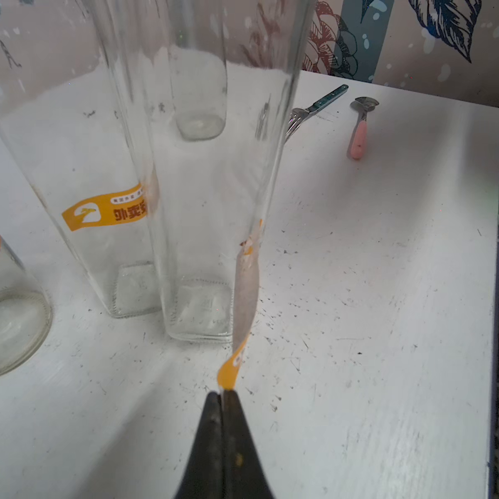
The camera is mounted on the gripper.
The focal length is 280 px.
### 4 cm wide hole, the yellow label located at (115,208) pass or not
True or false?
True

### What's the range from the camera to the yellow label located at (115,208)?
14.7 cm

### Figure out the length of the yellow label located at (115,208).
4.1 cm

